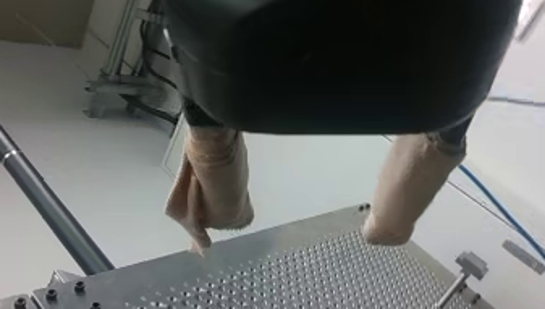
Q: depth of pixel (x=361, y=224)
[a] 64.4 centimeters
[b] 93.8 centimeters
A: b
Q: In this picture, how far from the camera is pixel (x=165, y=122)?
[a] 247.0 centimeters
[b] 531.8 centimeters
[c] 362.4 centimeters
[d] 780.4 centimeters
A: a
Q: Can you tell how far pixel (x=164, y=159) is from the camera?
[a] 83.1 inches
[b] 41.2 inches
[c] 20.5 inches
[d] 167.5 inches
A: a
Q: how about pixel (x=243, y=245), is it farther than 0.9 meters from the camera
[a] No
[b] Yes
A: a
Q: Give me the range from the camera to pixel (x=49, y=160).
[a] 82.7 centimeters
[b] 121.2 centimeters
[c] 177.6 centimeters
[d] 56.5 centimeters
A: c
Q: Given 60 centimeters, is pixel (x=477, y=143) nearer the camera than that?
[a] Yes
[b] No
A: b
